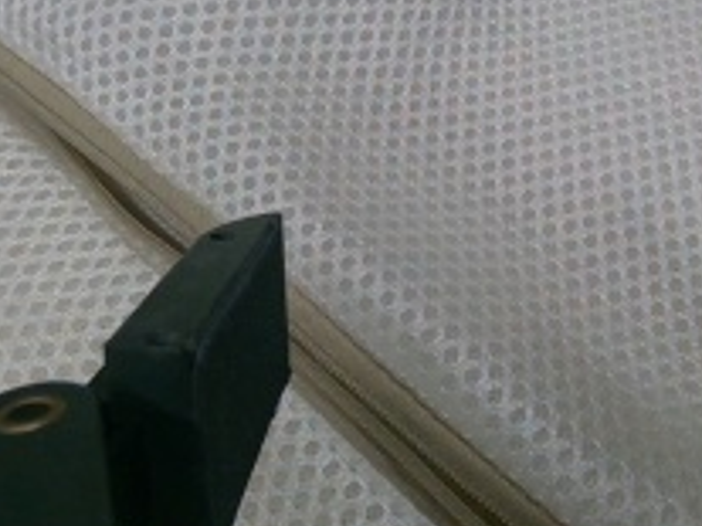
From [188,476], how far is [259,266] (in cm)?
2.7

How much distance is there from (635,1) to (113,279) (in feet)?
0.407

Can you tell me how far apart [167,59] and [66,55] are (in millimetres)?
23

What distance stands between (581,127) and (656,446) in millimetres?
64

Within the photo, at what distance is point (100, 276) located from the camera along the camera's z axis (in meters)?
0.147

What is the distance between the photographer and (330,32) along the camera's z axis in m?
0.150

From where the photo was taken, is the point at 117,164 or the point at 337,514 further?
the point at 117,164

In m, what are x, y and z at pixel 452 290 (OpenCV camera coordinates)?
(0.019, 0.005, 0.134)

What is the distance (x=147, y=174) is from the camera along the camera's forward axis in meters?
0.146

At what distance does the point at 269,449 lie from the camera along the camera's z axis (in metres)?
0.129

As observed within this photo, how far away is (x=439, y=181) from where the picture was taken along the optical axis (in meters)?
0.143

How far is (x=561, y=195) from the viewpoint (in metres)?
0.141

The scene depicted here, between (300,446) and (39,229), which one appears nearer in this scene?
(300,446)

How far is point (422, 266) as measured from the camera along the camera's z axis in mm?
136

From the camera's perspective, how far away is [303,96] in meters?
0.147

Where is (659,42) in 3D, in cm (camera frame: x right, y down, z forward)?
(6.7, -4.8, 15.0)

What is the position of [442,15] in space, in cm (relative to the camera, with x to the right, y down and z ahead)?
(2.0, -5.3, 15.2)

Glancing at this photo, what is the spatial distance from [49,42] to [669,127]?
0.130m

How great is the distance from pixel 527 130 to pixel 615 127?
0.018m

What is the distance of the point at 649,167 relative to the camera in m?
0.141
